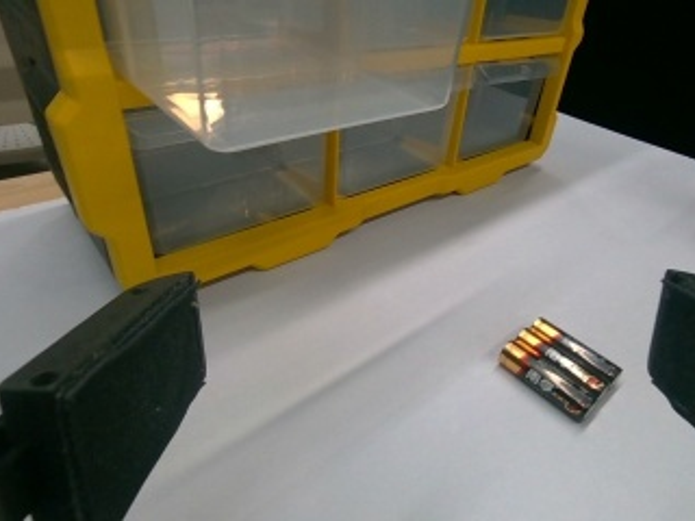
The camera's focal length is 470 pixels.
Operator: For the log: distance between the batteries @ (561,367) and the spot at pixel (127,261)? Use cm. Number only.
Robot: 22.3
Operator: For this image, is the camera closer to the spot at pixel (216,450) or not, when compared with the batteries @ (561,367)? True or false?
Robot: true
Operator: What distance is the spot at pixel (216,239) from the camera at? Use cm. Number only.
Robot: 27.8
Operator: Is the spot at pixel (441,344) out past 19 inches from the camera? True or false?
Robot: false
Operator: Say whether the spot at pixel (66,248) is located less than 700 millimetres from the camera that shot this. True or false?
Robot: true
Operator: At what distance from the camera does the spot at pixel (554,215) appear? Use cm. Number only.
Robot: 38.1
